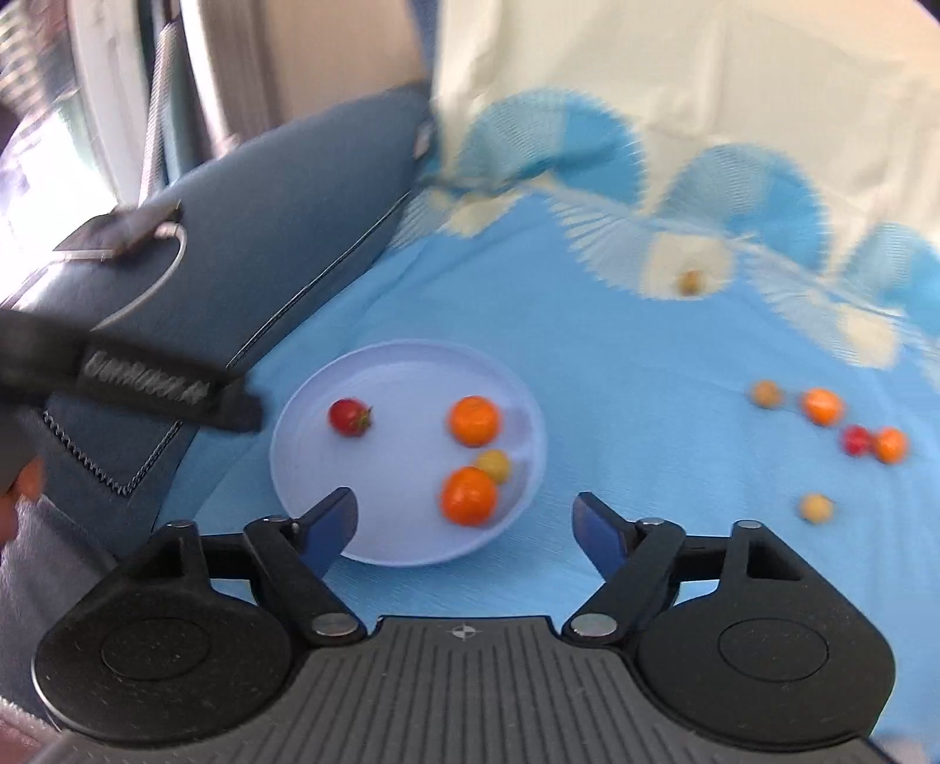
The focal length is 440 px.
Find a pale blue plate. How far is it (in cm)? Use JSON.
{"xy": [396, 468], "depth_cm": 30.6}
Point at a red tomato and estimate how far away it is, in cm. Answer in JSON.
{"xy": [351, 417], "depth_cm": 30.7}
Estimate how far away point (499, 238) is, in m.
0.480
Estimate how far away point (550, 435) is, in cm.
33.4
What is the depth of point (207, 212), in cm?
30.3
